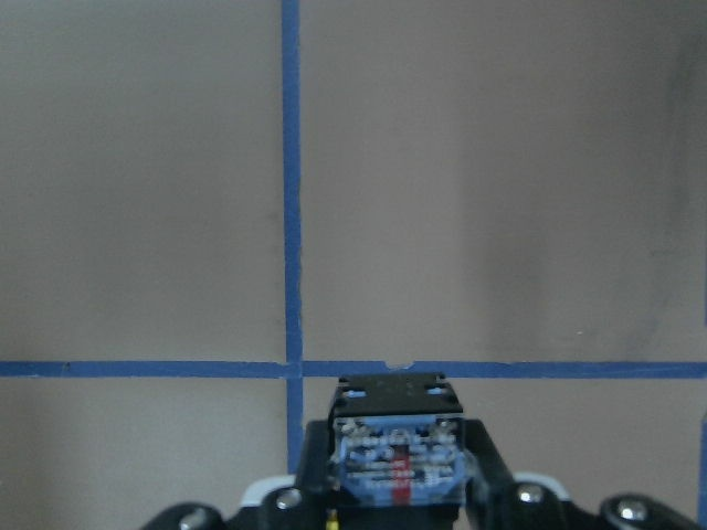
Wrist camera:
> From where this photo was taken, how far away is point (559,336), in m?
Approximately 0.298 m
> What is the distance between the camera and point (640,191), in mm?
Approximately 290 mm
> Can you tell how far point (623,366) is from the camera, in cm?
Approximately 29.8 cm
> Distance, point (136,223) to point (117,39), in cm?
Approximately 10.7 cm
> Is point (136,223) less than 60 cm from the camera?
Yes
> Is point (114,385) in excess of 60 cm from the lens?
No
